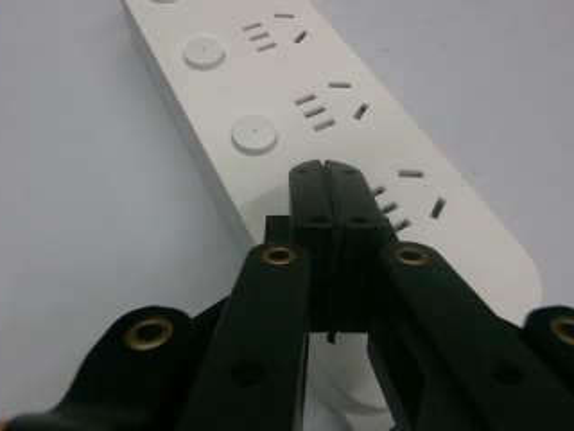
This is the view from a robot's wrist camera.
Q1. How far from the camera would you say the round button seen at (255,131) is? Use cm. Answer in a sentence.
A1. It's 12.3 centimeters away.

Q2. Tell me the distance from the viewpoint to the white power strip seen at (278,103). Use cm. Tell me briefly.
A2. Depth: 13.2 centimeters.

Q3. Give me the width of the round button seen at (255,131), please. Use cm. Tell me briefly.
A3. Just about 1.4 centimeters.

